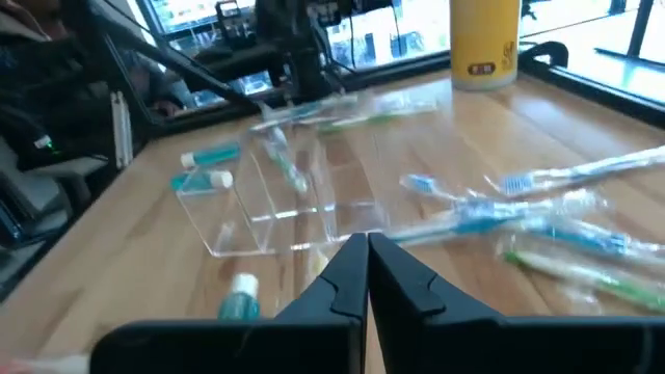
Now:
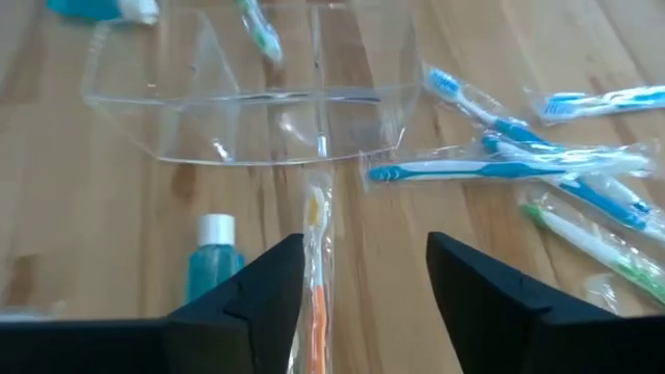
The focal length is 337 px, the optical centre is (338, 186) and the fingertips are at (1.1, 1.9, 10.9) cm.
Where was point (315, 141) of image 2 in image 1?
[325, 232]
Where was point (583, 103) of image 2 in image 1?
[535, 177]
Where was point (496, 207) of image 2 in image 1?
[479, 258]
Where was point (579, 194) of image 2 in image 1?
[549, 235]
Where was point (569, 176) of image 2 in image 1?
[533, 221]
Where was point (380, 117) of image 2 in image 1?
[376, 212]
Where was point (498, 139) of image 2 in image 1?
[466, 208]
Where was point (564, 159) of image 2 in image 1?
[523, 209]
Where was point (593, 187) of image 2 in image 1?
[561, 227]
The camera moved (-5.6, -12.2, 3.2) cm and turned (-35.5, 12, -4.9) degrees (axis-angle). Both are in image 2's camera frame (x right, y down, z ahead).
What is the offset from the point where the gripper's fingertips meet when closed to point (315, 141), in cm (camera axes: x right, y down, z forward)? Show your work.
In image 1: (325, 232)
Lens distortion: small
Without the rotation = (325, 232) rotated by (35.5, -12, 4.9) degrees = (250, 1)
Shift in y = 1 - 141 = -140 px
Pixels from centre = 1 - 186 = -185 px
Depth = (focal length · move down - pixels from centre · move ahead) / shift = (337 · (-12.2) - (-185) · 3.2) / (-140) = (-4111.4 - (-592)) / (-140) = -3519.4 / (-140) = 25.1 cm
Right of the camera = (x - centre x) · depth / focal length = (315 - 338) · 25.1 / 337 = -1.7 cm
Down from the camera = (y - centre y) · depth / focal length = (141 - 186) · 25.1 / 337 = -3.4 cm
Offset = (right, down, depth) - fingertips = (-1.7, -3.4, 25.1) - (1.1, 1.9, 10.9) = (-2.8, -5.3, 14.2) cm
Would the fingertips close on that exact spot? no
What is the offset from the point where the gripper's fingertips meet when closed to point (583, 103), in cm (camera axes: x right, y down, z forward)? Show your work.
In image 1: (535, 177)
Lens distortion: small
Without the rotation = (535, 177) rotated by (35.5, -12, 4.9) degrees = (488, -35)
Shift in y = -35 - 103 = -138 px
Pixels from centre = -35 - 186 = -221 px
Depth = (focal length · move down - pixels from centre · move ahead) / shift = (337 · (-12.2) - (-221) · 3.2) / (-138) = (-4111.4 - (-707.2)) / (-138) = -3404.2 / (-138) = 24.7 cm
Right of the camera ≈ 18.2 cm
Down from the camera ≈ -6.2 cm
Offset = (right, down, depth) - fingertips = (18.2, -6.2, 24.7) - (1.1, 1.9, 10.9) = (17.1, -8.1, 13.8) cm
Would the fingertips close on that exact spot? no
